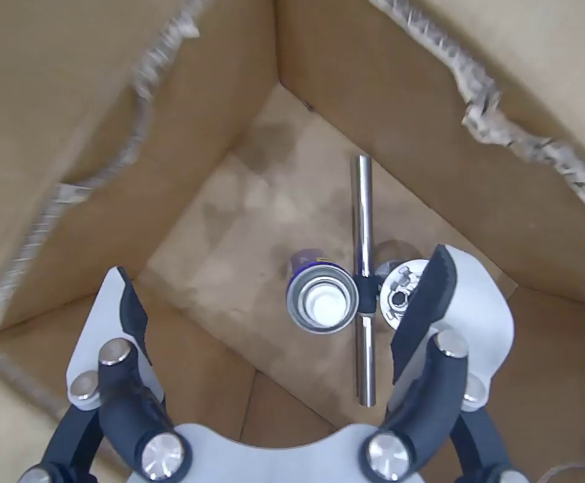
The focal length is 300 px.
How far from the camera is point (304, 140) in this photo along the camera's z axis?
274 mm

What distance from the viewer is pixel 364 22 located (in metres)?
0.132

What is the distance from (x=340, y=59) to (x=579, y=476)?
266 millimetres

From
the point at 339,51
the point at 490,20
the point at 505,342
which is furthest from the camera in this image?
the point at 339,51

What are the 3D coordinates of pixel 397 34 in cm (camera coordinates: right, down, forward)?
(4.4, -8.7, 12.5)

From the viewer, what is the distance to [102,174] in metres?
0.143

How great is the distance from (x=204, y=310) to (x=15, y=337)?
0.149m

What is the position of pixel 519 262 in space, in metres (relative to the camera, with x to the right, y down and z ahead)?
(0.177, 0.018, 0.235)

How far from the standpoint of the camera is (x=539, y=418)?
0.636ft

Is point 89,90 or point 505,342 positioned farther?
point 89,90

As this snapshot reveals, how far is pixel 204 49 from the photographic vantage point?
0.471 feet

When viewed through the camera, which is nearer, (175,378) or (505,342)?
(505,342)

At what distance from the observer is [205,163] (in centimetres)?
24.1

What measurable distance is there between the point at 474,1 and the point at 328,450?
0.158m

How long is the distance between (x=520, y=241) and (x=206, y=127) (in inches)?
9.01

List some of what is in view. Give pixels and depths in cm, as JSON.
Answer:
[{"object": "can", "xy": [320, 297], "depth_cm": 17.2}, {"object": "rod", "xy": [362, 206], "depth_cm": 26.6}, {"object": "box", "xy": [55, 64], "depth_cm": 10.0}]

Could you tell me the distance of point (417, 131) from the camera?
18.1cm

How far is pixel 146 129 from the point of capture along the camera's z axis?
0.488 feet
